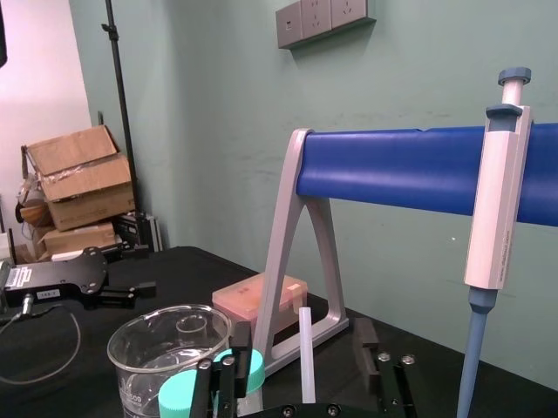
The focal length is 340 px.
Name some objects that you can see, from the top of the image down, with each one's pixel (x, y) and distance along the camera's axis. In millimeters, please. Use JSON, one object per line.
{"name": "grey wall socket", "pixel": [316, 14], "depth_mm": 759}
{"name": "grey wall socket", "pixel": [289, 18], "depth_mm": 821}
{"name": "tube with turquoise cap", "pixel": [508, 124], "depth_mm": 215}
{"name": "cardboard box", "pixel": [85, 179], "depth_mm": 1673}
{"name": "cardboard box", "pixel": [101, 235], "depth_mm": 1690}
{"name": "pink plastic box", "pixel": [241, 300], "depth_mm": 465}
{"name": "glass beaker", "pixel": [156, 346], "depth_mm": 301}
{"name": "tube with turquoise cap", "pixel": [176, 394], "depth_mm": 200}

